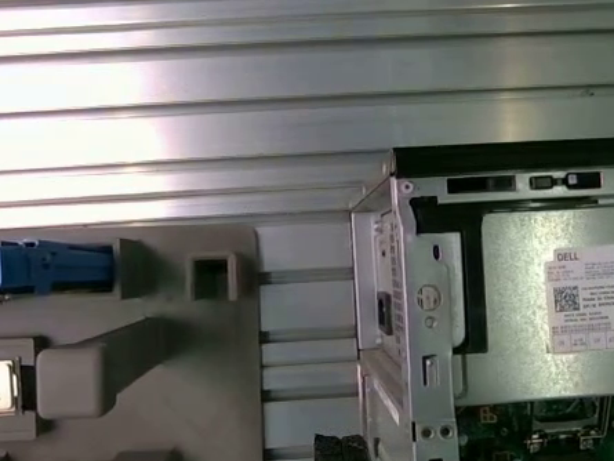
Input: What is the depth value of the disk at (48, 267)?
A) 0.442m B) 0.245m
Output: B
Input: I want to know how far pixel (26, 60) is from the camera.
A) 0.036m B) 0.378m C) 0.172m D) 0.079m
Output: B
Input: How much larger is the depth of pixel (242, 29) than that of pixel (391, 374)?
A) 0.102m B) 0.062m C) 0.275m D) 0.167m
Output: A
